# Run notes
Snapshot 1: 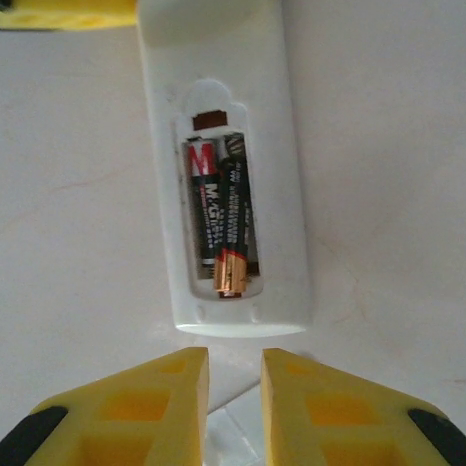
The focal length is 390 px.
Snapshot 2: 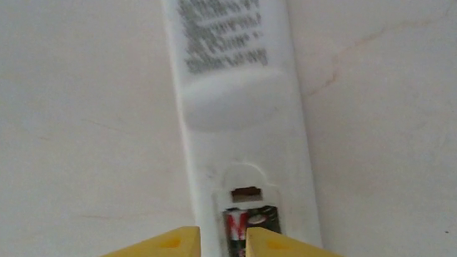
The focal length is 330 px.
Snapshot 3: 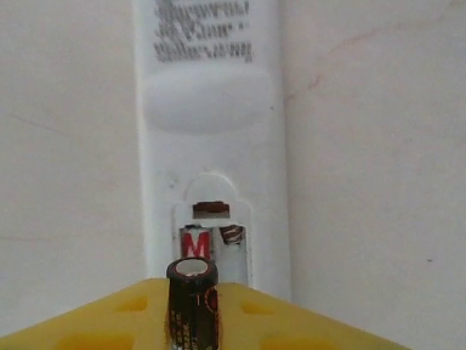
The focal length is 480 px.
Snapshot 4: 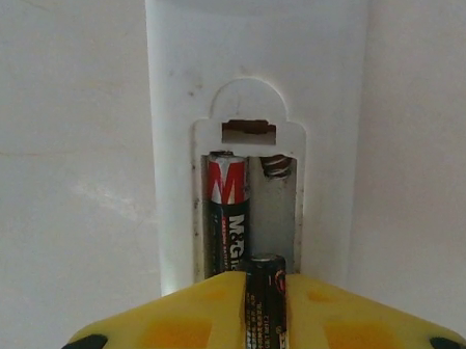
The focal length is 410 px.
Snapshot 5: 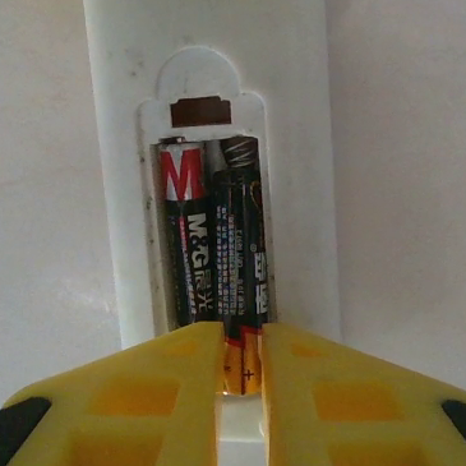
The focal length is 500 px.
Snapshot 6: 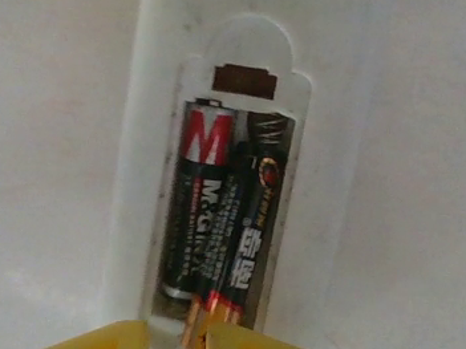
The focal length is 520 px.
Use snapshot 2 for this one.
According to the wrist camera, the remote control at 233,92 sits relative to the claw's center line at 2.8 cm up.
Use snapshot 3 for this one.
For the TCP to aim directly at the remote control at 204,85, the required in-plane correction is 0.3 cm right and 1.8 cm up.
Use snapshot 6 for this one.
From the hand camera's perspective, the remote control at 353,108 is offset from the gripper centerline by 3.6 cm up.
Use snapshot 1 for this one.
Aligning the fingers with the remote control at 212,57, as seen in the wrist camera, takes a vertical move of 6.4 cm up.
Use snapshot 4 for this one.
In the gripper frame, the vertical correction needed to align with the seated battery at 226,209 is 1.8 cm up.
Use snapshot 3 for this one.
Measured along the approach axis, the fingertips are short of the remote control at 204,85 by 7.3 cm.
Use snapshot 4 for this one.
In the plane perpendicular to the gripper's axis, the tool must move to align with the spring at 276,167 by 0.2 cm right and 2.6 cm up.
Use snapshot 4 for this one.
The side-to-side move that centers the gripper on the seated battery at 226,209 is 0.9 cm left.
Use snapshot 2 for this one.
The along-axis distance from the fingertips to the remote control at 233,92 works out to 4.6 cm.
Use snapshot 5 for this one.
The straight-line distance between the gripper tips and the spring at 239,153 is 3.6 cm.
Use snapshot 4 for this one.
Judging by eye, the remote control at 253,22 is 8.3 cm from the camera.
